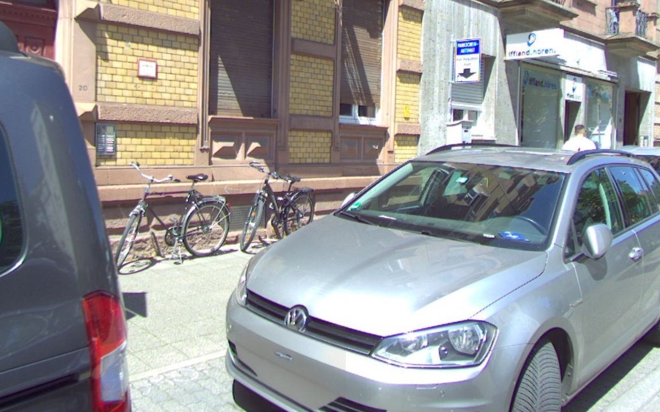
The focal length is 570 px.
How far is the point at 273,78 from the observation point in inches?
309

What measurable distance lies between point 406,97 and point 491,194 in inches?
205

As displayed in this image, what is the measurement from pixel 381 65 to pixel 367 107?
2.31ft

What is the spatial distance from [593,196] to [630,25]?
14.1 meters

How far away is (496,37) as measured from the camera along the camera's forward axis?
1212 cm

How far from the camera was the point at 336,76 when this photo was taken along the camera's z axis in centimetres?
903

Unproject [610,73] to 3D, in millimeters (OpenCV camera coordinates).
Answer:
(7658, -3542, 16660)

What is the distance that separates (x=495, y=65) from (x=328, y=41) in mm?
4868

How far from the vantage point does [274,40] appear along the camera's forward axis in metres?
7.69

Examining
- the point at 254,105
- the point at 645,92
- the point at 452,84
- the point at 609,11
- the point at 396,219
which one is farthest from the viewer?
the point at 645,92

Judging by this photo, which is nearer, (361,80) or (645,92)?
(361,80)

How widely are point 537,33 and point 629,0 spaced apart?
5.94 m

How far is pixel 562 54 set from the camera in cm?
1440

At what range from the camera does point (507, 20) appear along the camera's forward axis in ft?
40.8

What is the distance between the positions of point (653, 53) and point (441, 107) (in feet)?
38.9

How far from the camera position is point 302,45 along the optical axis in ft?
26.5

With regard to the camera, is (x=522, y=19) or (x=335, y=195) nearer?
(x=335, y=195)

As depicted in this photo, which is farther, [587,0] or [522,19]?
[587,0]

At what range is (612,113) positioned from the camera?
672 inches

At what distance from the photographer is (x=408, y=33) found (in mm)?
9994

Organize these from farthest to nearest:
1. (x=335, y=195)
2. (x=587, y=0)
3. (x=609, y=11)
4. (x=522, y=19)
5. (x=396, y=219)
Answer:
(x=609, y=11)
(x=587, y=0)
(x=522, y=19)
(x=396, y=219)
(x=335, y=195)

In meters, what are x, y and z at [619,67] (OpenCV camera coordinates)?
(8.14, -3.82, 17.18)

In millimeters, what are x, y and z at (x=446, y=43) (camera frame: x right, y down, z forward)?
(2012, -2714, 10068)
